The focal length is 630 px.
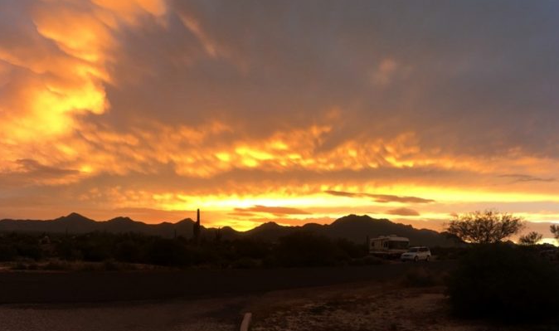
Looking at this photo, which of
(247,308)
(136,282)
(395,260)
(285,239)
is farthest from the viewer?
(395,260)

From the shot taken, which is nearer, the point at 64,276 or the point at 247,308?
the point at 247,308

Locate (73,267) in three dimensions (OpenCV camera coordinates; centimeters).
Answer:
(-1223, 607, 3701)

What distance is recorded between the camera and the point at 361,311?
1855 cm

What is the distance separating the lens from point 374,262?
6438 centimetres

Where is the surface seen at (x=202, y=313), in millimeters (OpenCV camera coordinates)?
(-2274, 4390, 18652)

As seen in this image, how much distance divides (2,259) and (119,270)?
1440cm

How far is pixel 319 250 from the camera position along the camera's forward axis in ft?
193

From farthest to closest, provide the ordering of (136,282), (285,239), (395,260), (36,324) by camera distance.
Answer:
(395,260), (285,239), (136,282), (36,324)

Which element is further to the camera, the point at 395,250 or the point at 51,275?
the point at 395,250

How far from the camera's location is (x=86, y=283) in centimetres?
2702

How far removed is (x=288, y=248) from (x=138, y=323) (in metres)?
42.4

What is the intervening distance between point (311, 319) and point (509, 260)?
528 cm

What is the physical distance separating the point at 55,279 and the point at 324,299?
12.7 meters

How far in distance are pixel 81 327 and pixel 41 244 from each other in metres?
56.5

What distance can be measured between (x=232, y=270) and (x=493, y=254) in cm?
2660

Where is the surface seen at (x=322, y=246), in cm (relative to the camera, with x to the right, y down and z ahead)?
(396, 760, 5929)

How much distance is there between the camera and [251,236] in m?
76.3

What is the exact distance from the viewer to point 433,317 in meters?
16.1

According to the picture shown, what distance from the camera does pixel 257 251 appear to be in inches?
2534

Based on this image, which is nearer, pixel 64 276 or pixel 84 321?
pixel 84 321

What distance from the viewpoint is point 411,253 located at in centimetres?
6821

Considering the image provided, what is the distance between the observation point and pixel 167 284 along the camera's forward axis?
2863cm
